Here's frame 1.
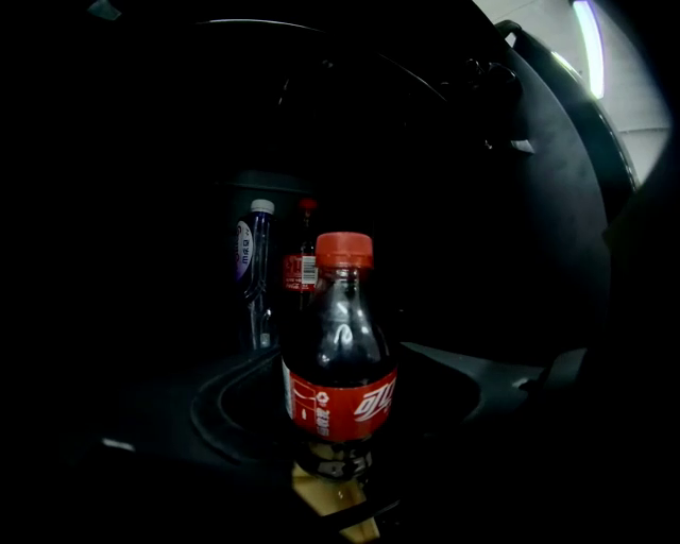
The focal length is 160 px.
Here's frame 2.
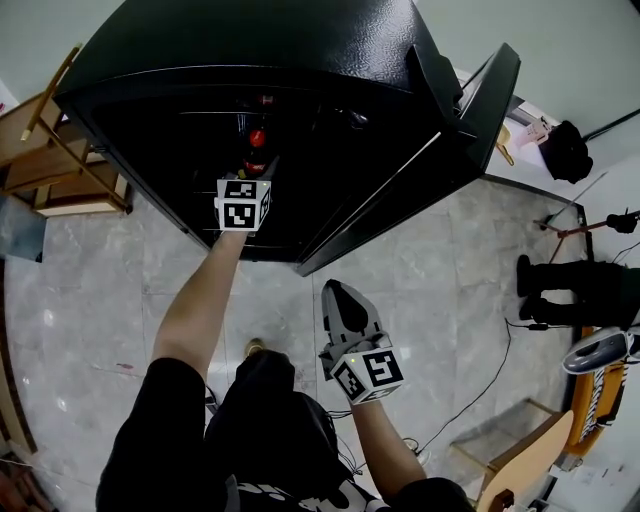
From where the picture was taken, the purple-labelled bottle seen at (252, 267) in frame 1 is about 7 inches away.
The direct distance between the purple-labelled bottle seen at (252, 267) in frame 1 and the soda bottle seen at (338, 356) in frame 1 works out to 6 inches.
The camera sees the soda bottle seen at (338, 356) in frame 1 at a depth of 2 inches.
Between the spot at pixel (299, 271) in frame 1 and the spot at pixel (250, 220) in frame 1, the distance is 3 inches.
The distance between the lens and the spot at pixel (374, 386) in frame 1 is 2 inches.
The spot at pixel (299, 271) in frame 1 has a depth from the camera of 8 inches.
